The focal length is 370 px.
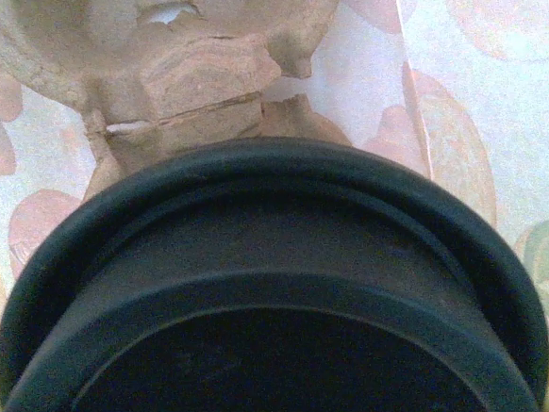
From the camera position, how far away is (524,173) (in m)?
0.171

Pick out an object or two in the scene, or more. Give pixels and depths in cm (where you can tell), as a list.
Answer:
- brown moulded-pulp carrier (183, 63)
- takeout coffee (273, 266): 4.9 cm

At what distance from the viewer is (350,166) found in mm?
63

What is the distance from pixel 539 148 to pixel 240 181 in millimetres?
166

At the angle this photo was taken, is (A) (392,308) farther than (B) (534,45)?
No

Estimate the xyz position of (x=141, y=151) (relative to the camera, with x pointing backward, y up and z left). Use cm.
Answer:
(-11.0, 1.6, 4.0)

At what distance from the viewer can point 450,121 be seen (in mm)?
163

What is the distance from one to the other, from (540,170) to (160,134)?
0.170 metres

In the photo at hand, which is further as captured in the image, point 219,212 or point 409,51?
point 409,51

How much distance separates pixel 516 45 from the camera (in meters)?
0.152

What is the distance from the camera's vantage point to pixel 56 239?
0.219 feet

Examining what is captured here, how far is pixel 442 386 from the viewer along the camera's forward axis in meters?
0.053

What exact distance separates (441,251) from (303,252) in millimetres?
33

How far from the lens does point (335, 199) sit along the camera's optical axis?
0.066 m

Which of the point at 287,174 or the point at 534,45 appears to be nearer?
the point at 287,174

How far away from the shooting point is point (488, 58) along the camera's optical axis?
0.154 m

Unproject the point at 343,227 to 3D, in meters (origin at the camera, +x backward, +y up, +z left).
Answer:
(-0.061, -0.004, -0.012)

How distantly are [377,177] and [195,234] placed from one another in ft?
0.106
